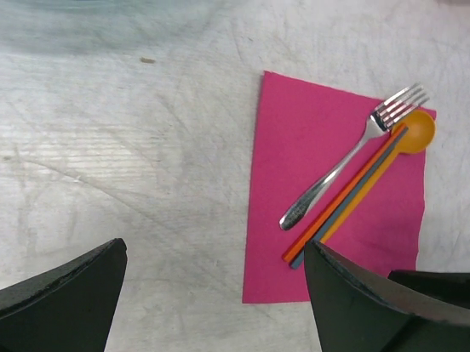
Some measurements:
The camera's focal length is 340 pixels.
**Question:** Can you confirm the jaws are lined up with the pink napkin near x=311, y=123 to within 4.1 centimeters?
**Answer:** no

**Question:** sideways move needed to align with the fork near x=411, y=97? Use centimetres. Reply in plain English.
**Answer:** The sideways correction needed to align the end effector with the fork is 19.5 centimeters to the right.

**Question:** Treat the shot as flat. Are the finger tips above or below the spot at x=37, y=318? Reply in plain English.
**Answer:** The finger tips appear above the spot at x=37, y=318 in the shot.

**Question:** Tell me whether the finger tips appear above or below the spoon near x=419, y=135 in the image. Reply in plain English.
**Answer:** The finger tips appear below the spoon near x=419, y=135 in the image.

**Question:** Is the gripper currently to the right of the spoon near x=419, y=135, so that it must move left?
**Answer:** no

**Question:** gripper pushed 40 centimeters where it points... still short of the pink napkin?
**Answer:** no

